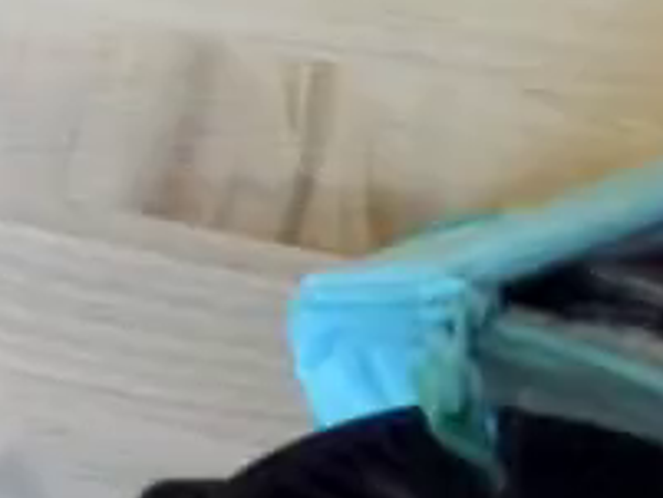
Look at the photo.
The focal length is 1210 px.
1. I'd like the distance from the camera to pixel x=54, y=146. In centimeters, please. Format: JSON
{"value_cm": 30.5}
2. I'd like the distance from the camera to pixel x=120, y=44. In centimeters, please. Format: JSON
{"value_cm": 30.8}
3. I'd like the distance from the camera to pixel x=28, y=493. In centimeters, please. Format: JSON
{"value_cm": 28.4}
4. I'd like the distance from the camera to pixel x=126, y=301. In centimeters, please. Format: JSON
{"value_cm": 29.0}
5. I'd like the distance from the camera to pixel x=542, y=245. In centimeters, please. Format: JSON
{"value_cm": 19.2}
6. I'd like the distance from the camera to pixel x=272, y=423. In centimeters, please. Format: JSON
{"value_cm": 27.3}
